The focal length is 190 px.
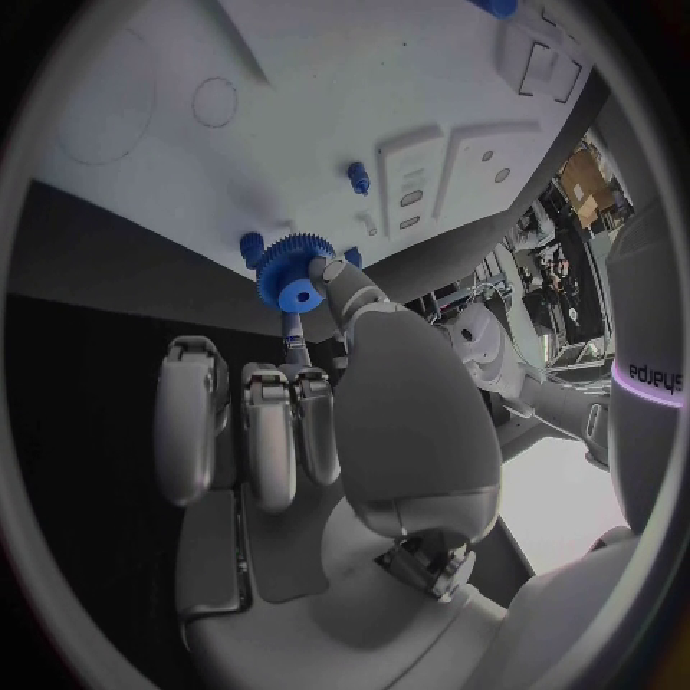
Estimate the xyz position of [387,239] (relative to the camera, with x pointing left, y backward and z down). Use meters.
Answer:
(-0.062, -0.231, -0.109)

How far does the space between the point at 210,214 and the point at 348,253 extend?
0.156m

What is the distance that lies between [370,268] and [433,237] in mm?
112

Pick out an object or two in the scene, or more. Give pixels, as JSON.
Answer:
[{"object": "blue gear", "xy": [293, 272]}]

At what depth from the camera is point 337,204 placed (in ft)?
0.503

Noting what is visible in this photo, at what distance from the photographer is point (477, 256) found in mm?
418

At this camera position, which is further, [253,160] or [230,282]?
[230,282]

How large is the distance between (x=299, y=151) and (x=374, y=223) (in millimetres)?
115

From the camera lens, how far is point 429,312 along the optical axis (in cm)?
147.1

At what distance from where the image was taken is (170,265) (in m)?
0.130

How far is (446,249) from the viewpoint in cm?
32.4

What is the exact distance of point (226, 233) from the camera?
131mm

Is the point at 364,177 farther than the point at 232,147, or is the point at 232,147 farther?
the point at 364,177

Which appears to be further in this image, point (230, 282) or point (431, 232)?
point (431, 232)

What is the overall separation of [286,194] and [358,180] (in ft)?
0.176

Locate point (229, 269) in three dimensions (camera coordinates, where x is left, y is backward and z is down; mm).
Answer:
(117, -179, -64)

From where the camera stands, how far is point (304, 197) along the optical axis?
0.134 meters

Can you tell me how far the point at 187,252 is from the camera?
130mm
